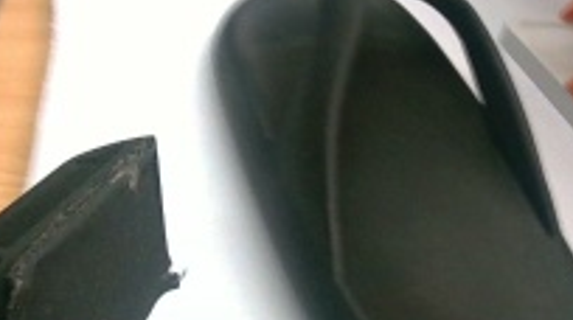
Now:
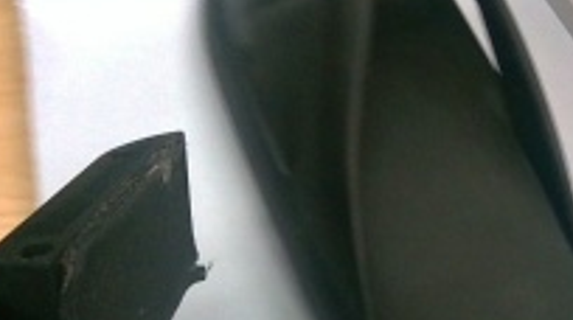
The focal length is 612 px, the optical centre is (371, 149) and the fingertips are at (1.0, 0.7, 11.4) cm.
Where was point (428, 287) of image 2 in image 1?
[400, 249]
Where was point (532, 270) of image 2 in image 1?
[504, 243]
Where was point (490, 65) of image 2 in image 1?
[472, 95]
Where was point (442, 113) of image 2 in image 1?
[424, 124]
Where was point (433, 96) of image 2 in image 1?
[417, 112]
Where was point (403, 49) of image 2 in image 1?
[391, 80]
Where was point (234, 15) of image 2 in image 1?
[243, 40]
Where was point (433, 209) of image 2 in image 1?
[411, 191]
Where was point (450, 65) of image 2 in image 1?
[435, 93]
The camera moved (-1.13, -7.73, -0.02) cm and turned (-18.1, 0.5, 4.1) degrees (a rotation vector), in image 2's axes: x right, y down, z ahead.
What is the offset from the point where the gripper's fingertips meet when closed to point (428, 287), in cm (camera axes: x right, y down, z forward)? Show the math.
Match in image 1: (400, 249)
Lens distortion: small
Without the rotation = (400, 249) rotated by (18.1, -0.5, -4.1) degrees = (395, 52)
Parallax in y = 52 − 287 = -235 px
Pixels from centre = 52 − 149 = -97 px
Depth = (focal length × move down − pixels from centre × move ahead) / parallax = (612 × (-7.73) − (-97) × (-0.02)) / (-235) = (-4730.76 − 1.94) / (-235) = -4732.7 / (-235) = 20.1 cm
Right of the camera = (x − centre x) × depth / focal length = (428 − 371) × 20.1 / 612 = 1.9 cm
Down from the camera = (y − centre y) × depth / focal length = (287 − 149) × 20.1 / 612 = 4.5 cm
Offset = (right, down, depth) − fingertips = (1.9, 4.5, 20.1) − (1.0, 0.7, 11.4) = (0.9, 3.8, 8.7) cm
Between the fingers? no
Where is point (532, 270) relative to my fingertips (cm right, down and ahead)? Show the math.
Match in image 1: (504, 243)
Lens distortion: small
Without the rotation = (504, 243) rotated by (18.1, -0.5, -4.1) degrees = (498, 39)
Parallax in y = 39 − 270 = -231 px
Pixels from centre = 39 − 149 = -110 px
Depth = (focal length × move down − pixels from centre × move ahead) / parallax = (612 × (-7.73) − (-110) × (-0.02)) / (-231) = (-4730.76 − 2.2) / (-231) = -4732.96 / (-231) = 20.5 cm
Right of the camera = (x − centre x) × depth / focal length = (532 − 371) × 20.5 / 612 = 5.4 cm
Down from the camera = (y − centre y) × depth / focal length = (270 − 149) × 20.5 / 612 = 4.1 cm
Offset = (right, down, depth) − fingertips = (5.4, 4.1, 20.5) − (1.0, 0.7, 11.4) = (4.4, 3.4, 9.1) cm
Between the fingers? no
